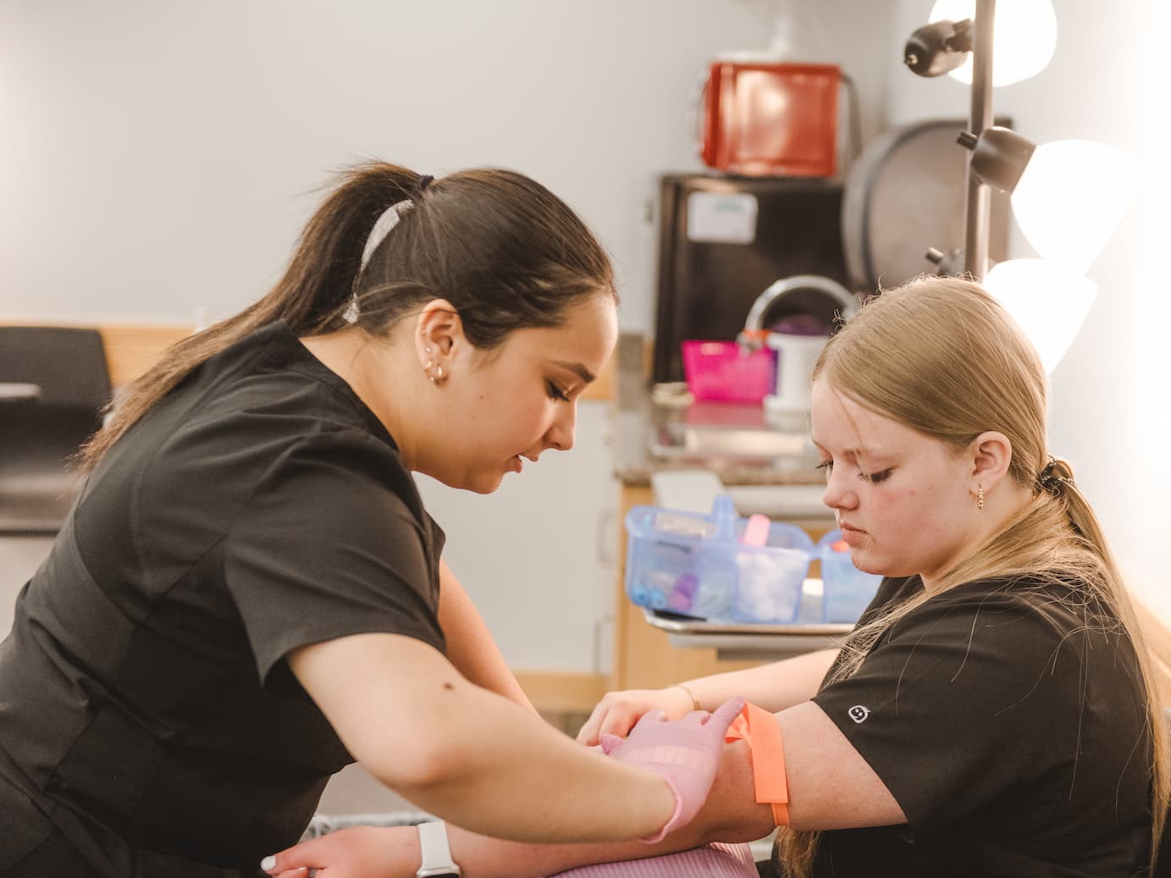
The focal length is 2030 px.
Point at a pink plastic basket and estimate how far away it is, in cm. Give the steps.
Pixel: (727, 371)
Edge pixels: (681, 357), (773, 380)
Apparent size = √((773 - 681)² + (380 - 357)²) = 95 px
Actual size ≈ 16.2 cm
Depth = focal length · actual size / apparent size = 2030 · 16.2 / 95 = 346.2 cm
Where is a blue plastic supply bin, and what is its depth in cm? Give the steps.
Pixel: (715, 565)
Edge pixels: (626, 552), (803, 579)
Apparent size = √((803 - 626)² + (579 - 552)²) = 179 px
Actual size ≈ 19.2 cm
Depth = focal length · actual size / apparent size = 2030 · 19.2 / 179 = 217.7 cm
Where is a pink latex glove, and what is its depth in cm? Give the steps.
Pixel: (676, 755)
Edge pixels: (641, 840), (736, 696)
Apparent size = √((736 - 641)² + (840 - 696)²) = 173 px
Actual size ≈ 13.0 cm
Depth = focal length · actual size / apparent size = 2030 · 13.0 / 173 = 152.5 cm
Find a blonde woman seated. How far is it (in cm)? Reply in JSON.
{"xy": [925, 675], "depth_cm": 153.1}
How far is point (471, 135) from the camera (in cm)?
382.8
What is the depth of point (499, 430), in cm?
154.2
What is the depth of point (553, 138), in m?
3.853
